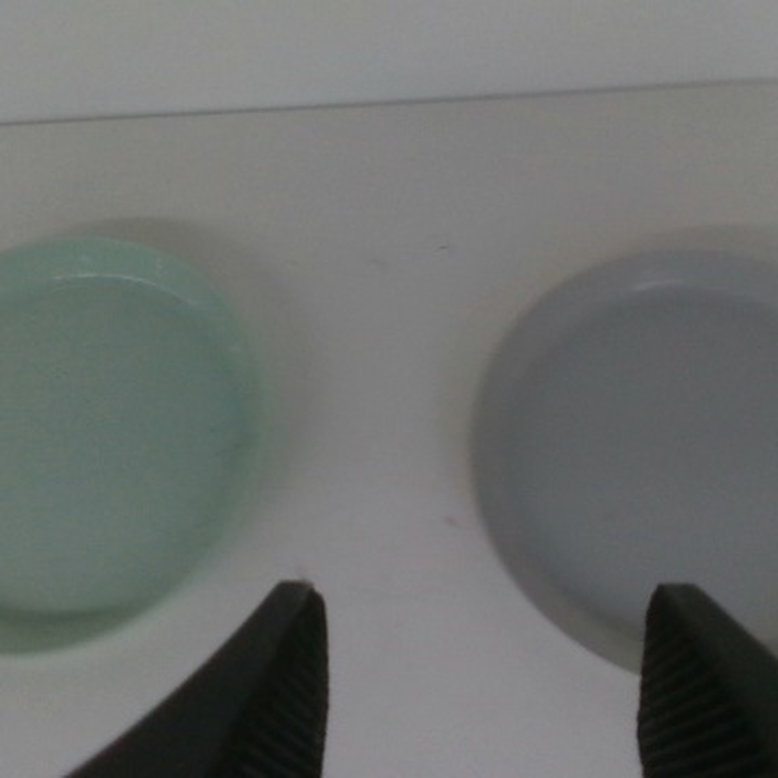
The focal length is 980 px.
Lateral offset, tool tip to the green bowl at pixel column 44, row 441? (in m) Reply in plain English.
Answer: Best guess: 0.179 meters left.
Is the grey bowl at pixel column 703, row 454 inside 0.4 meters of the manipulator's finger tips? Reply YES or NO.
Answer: YES
